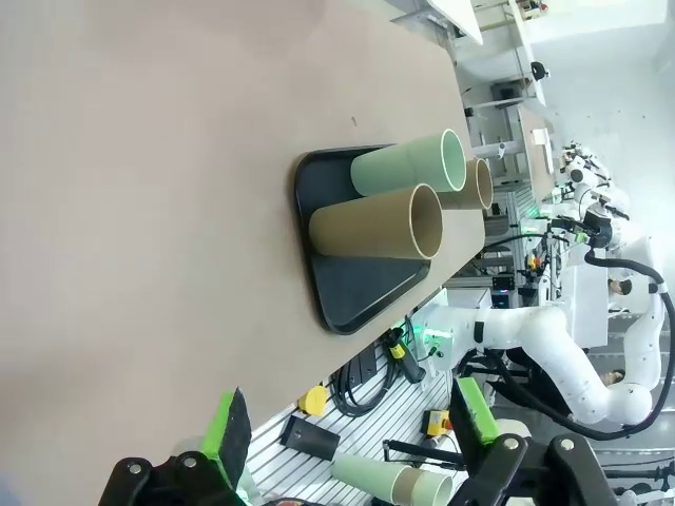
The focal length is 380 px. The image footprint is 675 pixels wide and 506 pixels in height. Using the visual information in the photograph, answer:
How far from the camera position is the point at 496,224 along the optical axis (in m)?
2.511

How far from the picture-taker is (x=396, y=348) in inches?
34.54

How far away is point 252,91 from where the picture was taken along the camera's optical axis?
1.432 feet

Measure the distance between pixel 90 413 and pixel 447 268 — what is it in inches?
29.89

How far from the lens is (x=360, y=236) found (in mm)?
444

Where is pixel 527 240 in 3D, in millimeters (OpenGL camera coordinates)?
(1266, 96, -2293)

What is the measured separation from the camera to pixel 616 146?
3.890m

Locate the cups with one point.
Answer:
(380,222)

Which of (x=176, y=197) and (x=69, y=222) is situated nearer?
(x=69, y=222)

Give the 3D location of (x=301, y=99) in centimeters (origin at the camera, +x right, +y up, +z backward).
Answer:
(-4.6, 21.7, -50.3)

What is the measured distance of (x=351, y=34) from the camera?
60.3 centimetres

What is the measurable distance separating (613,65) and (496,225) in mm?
3385

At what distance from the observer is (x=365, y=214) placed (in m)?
0.435

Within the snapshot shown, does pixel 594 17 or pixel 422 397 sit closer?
pixel 422 397

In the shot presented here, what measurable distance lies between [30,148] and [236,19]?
30.2 centimetres

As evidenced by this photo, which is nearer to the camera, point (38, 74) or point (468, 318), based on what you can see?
point (38, 74)

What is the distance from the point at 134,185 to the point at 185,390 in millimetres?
211

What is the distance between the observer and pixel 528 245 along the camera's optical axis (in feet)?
7.616
